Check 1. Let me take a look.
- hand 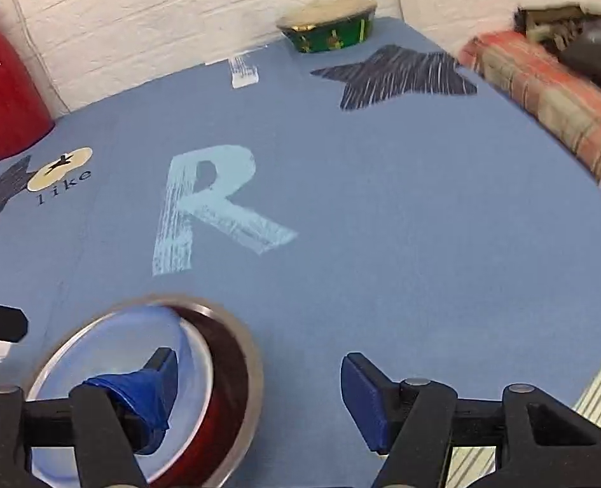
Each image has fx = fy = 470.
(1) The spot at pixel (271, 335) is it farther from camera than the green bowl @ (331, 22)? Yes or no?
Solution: No
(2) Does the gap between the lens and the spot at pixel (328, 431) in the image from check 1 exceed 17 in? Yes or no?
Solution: No
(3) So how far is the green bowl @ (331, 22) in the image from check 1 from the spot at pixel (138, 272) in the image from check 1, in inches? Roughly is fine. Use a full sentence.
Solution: distance from the green bowl @ (331, 22) in the image from check 1 to the spot at pixel (138, 272) in the image from check 1 is roughly 19 in
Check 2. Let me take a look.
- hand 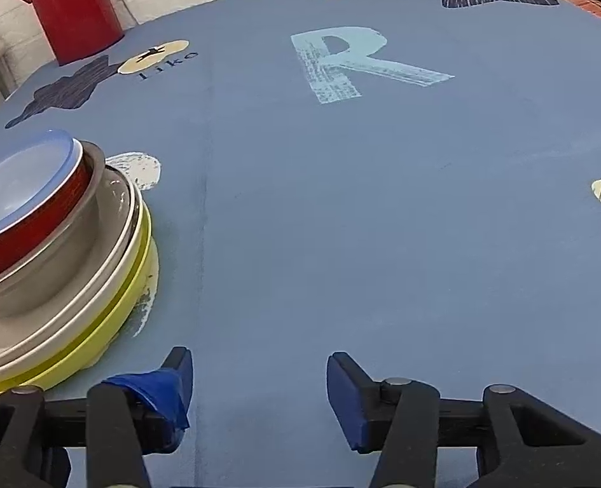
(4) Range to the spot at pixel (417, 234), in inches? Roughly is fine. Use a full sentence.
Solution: In this image, the depth of the spot at pixel (417, 234) is roughly 10 in.
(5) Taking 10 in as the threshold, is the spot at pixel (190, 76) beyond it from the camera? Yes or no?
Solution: Yes
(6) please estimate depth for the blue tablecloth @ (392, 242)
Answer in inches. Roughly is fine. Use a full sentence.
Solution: The distance between the camera and the blue tablecloth @ (392, 242) comes out to 10 in.
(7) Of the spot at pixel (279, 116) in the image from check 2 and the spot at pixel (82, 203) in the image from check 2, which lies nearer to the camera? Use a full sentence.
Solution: Looking at the spot at pixel (279, 116) in the image from check 2 and the spot at pixel (82, 203) in the image from check 2, the camera sits closer to the spot at pixel (82, 203) in the image from check 2.
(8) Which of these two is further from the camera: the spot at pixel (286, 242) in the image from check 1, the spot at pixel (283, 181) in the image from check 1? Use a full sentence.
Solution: Between the spot at pixel (286, 242) in the image from check 1 and the spot at pixel (283, 181) in the image from check 1, the greater distance from the camera belongs to the spot at pixel (283, 181) in the image from check 1.
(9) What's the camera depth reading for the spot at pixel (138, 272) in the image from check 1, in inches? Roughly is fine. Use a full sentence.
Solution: From where the picture was taken, the spot at pixel (138, 272) in the image from check 1 is about 14 in away.
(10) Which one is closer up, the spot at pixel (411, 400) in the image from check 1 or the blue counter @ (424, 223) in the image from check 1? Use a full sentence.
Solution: Out of the spot at pixel (411, 400) in the image from check 1 and the blue counter @ (424, 223) in the image from check 1, closest to the camera is the spot at pixel (411, 400) in the image from check 1.
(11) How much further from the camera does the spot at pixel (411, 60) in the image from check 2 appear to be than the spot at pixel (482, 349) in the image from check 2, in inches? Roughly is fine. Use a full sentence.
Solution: The spot at pixel (411, 60) in the image from check 2 is more remote from the camera than the spot at pixel (482, 349) in the image from check 2 by 9 in.
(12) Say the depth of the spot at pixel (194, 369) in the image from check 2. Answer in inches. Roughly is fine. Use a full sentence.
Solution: The distance between the camera and the spot at pixel (194, 369) in the image from check 2 comes out to 8 in.
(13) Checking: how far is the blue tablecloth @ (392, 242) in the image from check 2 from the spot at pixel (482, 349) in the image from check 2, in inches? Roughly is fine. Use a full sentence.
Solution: The distance from the blue tablecloth @ (392, 242) in the image from check 2 to the spot at pixel (482, 349) in the image from check 2 is 3 in.
